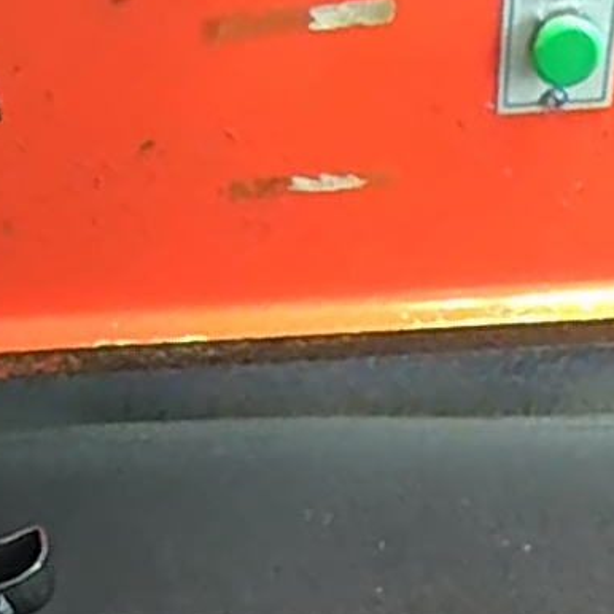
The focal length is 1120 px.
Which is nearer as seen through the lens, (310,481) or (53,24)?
(53,24)

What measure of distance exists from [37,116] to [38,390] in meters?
0.205

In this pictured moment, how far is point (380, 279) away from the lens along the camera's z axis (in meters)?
0.689

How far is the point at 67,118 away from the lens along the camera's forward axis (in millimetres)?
619

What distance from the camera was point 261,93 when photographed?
23.97 inches

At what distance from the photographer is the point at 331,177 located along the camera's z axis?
0.642 m

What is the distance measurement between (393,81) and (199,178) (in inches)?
4.69

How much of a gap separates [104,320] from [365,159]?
18.7 cm

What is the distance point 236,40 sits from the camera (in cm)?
59.4

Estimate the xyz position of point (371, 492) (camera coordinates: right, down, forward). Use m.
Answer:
(0.038, 0.110, 0.658)

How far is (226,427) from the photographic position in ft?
2.292

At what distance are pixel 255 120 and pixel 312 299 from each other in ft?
0.419

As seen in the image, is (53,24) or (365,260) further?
(365,260)

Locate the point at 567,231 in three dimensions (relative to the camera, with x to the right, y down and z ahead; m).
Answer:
(0.154, -0.044, 0.670)

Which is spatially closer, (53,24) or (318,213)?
(53,24)

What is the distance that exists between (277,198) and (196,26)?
0.108 metres

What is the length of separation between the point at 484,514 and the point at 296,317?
164 millimetres

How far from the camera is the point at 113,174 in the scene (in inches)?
25.00

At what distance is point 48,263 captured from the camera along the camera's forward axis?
26.79 inches

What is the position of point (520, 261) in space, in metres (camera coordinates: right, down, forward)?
(0.129, -0.026, 0.683)

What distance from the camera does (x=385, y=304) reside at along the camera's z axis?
2.241 ft
